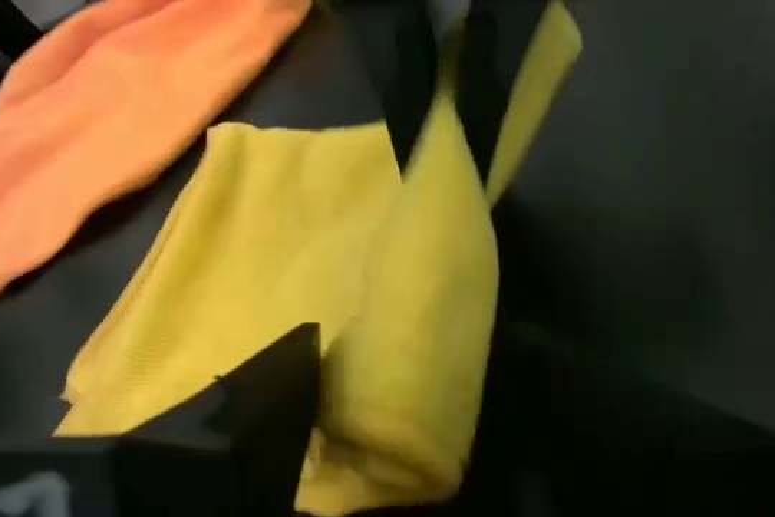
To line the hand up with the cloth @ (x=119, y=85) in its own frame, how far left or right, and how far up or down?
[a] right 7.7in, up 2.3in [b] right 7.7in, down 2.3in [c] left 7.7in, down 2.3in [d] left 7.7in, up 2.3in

d

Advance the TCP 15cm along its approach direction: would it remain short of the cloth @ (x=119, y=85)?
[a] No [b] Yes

b

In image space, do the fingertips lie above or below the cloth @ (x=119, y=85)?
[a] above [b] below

b

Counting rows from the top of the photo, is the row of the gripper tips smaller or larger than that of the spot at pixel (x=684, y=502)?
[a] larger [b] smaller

b

